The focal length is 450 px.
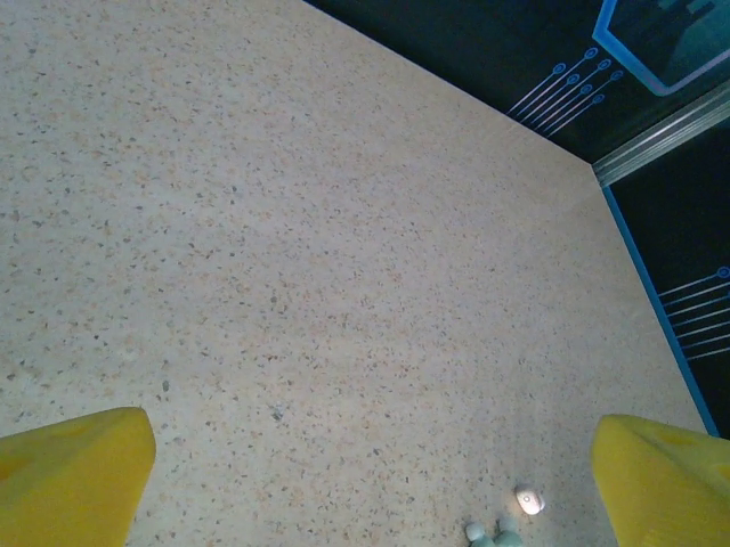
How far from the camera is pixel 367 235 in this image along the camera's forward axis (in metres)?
0.37

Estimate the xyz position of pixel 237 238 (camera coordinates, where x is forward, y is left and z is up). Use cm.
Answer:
(29.3, 8.4, 2.2)

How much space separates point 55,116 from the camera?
25.5 cm

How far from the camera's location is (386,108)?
47.0 cm

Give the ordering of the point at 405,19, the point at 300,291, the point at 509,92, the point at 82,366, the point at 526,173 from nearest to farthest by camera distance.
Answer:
the point at 82,366 → the point at 300,291 → the point at 405,19 → the point at 526,173 → the point at 509,92

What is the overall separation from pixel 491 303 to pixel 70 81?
1.226 ft

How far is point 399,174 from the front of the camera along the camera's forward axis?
433mm

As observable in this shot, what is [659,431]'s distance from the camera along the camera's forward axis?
0.259 feet

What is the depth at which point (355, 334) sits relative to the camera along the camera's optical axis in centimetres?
31.7

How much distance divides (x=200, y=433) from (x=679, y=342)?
2.494 ft

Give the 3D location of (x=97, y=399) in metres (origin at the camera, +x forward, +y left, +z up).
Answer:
(0.208, 0.127, -0.060)

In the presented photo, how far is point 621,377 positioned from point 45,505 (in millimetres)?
587

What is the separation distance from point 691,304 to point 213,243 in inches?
29.59

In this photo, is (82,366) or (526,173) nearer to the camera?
(82,366)

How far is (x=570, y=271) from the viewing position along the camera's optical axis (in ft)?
1.85

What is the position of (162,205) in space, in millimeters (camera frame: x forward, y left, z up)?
(271, 124, 41)

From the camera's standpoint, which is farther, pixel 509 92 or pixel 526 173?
pixel 509 92

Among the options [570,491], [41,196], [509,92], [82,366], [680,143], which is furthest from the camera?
[680,143]

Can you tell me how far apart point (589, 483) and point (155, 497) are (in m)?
0.37

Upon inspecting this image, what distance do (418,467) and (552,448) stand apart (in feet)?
0.53

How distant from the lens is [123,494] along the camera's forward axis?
0.275 feet

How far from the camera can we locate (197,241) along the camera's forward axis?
0.902 ft

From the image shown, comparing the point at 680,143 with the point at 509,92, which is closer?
the point at 509,92
